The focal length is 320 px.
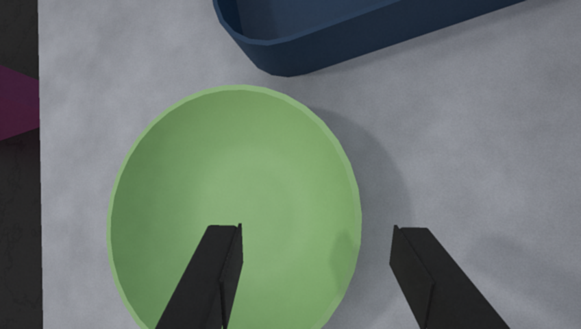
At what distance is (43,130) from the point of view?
0.253 m

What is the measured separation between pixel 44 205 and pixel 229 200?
0.156 m

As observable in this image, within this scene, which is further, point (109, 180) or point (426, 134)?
point (109, 180)

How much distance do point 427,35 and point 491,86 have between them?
0.045 m

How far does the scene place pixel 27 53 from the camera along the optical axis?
1301 mm

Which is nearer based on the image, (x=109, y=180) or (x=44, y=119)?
(x=109, y=180)

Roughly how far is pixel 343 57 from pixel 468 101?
7.3 centimetres

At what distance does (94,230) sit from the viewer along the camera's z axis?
0.733 ft

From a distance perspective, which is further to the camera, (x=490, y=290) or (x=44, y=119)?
(x=44, y=119)

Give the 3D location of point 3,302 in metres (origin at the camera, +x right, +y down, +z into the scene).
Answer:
(-1.018, 0.490, 1.121)

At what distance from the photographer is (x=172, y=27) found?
234mm

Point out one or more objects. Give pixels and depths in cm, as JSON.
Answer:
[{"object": "bowl", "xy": [234, 181], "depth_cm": 19.6}]

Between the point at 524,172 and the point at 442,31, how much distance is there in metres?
0.088

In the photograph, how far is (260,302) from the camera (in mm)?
172

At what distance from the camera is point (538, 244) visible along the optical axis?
0.497 ft

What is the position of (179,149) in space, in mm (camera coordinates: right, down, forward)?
(-68, -9, 194)

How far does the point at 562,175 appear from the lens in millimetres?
153

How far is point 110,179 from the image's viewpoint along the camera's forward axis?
227 millimetres
